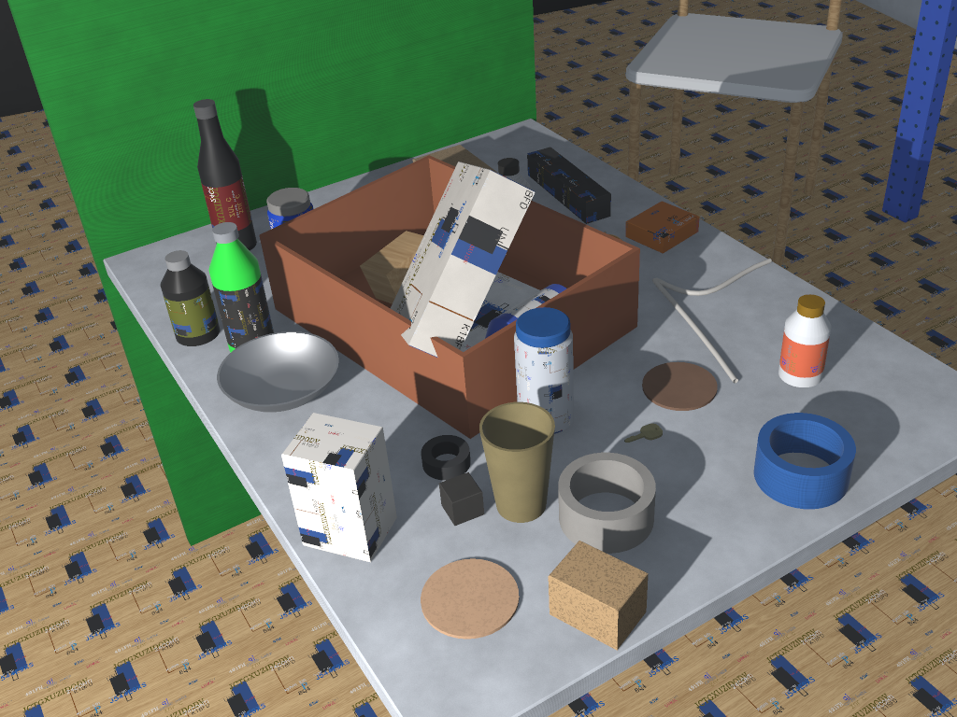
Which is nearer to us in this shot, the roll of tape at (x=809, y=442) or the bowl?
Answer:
roll of tape
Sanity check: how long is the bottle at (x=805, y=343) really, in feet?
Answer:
0.4
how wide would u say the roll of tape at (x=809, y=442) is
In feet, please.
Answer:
0.3
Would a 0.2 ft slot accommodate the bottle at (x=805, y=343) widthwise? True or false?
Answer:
true
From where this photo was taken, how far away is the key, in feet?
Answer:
4.0
